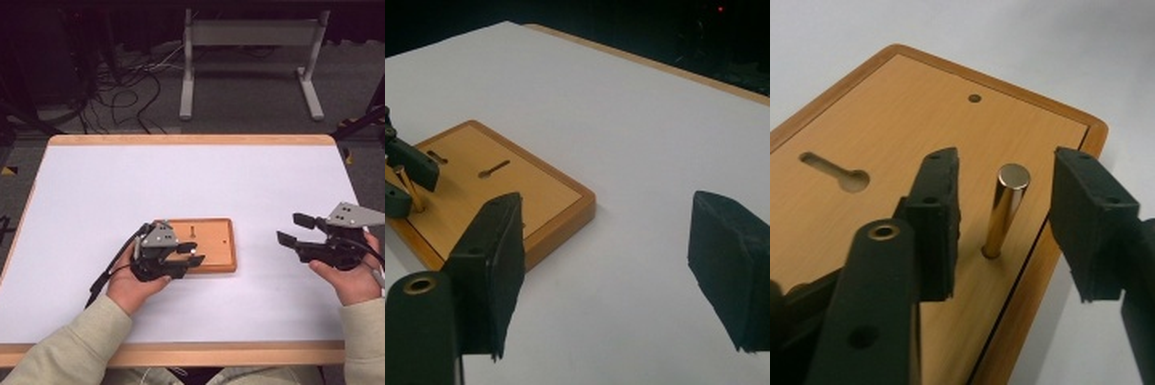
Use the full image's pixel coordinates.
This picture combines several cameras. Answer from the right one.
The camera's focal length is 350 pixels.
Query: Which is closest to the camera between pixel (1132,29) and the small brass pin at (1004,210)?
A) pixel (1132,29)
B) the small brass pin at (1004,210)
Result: B
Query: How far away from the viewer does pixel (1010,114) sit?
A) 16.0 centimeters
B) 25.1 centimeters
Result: A
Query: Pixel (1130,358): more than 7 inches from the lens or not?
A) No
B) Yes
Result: A
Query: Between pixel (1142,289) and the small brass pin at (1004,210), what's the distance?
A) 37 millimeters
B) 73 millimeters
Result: A
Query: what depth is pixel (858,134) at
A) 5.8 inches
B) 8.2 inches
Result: A
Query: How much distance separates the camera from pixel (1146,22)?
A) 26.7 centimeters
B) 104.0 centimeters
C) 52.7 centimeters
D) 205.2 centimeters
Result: A
